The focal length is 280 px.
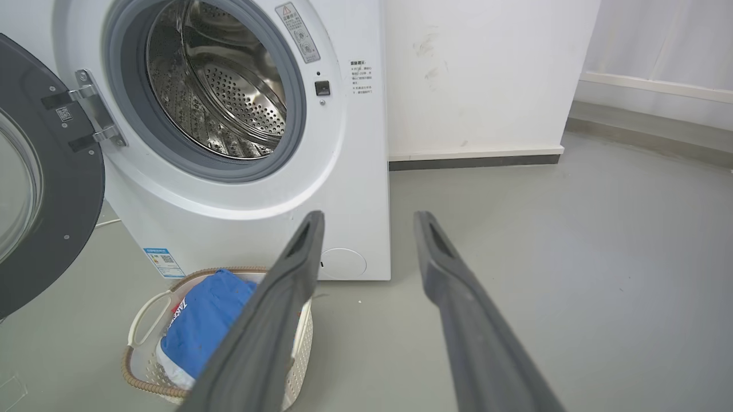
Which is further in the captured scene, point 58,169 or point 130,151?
point 130,151

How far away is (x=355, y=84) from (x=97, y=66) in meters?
0.437

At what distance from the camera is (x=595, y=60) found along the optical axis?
4.602 feet

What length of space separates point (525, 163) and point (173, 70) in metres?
1.254

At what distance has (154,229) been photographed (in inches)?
24.95

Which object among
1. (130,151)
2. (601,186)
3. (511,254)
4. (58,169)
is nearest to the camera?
(58,169)

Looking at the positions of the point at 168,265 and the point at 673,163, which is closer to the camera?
the point at 168,265

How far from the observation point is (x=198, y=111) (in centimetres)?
81.7

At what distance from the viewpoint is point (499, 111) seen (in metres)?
1.027

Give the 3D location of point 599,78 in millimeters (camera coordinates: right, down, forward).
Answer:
(1222, -645, 1409)

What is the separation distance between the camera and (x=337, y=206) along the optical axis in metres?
0.559

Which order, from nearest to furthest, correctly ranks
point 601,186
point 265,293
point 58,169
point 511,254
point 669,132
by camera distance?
1. point 265,293
2. point 58,169
3. point 511,254
4. point 601,186
5. point 669,132

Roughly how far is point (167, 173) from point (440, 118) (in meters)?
0.871

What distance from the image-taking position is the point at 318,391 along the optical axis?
53.1 centimetres

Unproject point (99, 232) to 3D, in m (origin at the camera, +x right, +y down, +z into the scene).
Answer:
(-0.969, 0.106, 1.005)

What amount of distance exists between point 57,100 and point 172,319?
42.9 centimetres

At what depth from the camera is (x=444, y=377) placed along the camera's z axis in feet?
1.704

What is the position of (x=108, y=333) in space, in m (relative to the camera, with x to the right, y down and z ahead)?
(-0.616, 0.317, 0.656)

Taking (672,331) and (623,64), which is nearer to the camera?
(672,331)

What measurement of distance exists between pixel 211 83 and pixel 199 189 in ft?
1.383

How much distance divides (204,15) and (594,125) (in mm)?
1667

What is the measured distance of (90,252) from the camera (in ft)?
2.990

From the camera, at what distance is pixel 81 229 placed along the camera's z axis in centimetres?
48.6
